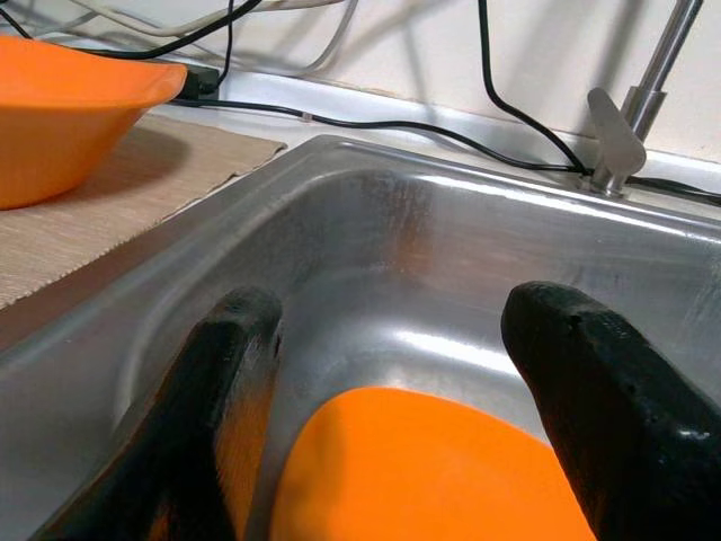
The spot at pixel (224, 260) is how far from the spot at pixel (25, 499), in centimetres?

13.2

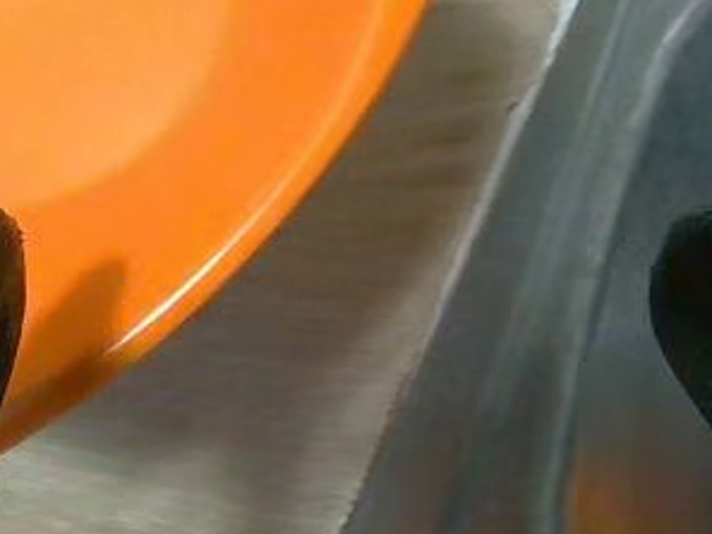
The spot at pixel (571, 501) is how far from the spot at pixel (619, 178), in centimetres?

10.0

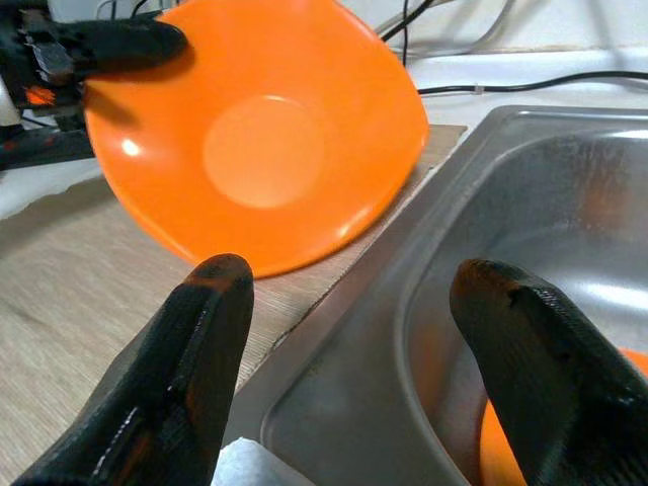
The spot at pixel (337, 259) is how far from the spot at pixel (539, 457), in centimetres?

18.4

